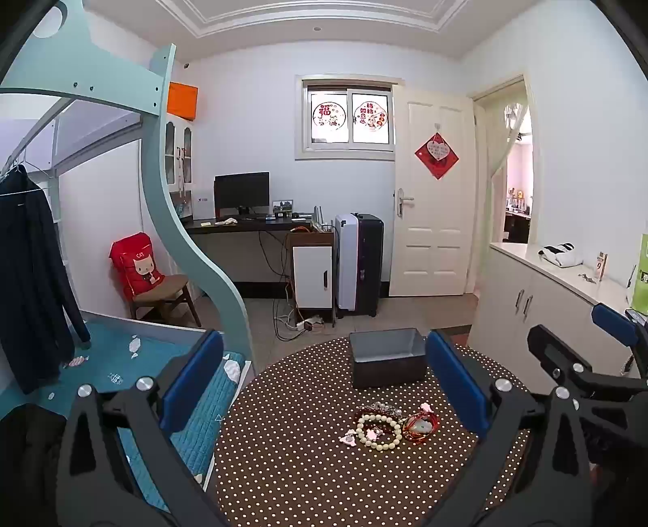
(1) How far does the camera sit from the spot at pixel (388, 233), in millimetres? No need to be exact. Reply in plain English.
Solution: Looking through the camera, the spot at pixel (388, 233) is about 2294 millimetres away.
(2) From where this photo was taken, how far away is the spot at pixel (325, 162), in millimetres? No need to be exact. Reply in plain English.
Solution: The camera is separated from the spot at pixel (325, 162) by 2125 millimetres.
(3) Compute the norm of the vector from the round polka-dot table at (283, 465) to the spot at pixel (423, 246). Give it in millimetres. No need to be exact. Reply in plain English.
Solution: The vector from the round polka-dot table at (283, 465) to the spot at pixel (423, 246) has a length of 2237 millimetres.
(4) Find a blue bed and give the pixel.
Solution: (121, 357)
